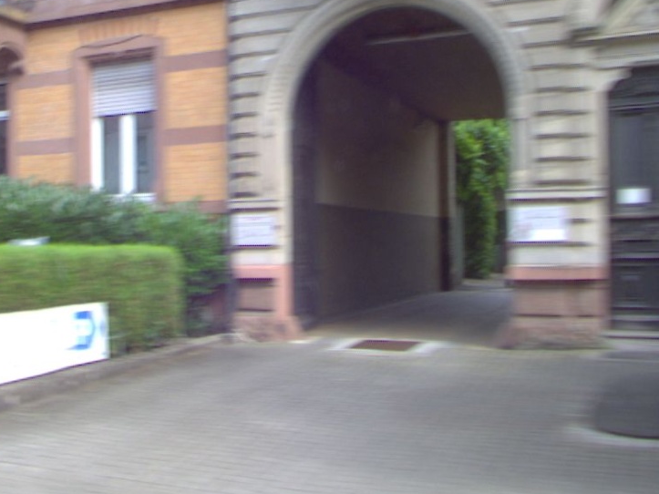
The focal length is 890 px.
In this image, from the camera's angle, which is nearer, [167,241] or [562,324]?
[562,324]

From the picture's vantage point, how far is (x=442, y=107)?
20.9 m

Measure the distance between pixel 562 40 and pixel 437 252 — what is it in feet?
41.8

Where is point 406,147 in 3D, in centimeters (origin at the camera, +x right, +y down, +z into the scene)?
(162, -211, 2011)

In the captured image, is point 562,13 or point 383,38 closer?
point 562,13

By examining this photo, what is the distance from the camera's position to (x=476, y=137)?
1170 inches

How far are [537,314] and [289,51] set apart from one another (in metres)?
4.30

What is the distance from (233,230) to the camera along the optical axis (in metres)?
11.6

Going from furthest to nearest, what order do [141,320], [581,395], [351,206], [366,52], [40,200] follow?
[351,206] > [366,52] > [40,200] > [141,320] > [581,395]

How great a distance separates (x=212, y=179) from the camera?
471 inches

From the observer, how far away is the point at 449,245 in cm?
2357

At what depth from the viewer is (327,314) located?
14.7 meters

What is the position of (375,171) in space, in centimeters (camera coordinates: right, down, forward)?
(84, -139, 1763)

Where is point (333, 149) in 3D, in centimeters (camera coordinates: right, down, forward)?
(2, -156, 1514)

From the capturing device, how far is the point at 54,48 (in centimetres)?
1274

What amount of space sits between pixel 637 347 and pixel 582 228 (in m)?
1.35

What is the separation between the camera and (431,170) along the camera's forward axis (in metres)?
22.6

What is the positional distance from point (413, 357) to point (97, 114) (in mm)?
5822

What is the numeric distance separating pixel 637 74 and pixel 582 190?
1.41 metres

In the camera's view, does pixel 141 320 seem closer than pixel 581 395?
No

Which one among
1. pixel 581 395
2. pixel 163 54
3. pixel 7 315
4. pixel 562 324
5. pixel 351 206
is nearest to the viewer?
pixel 7 315

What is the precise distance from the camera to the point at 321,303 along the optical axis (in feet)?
47.1

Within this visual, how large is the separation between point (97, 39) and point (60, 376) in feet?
20.2
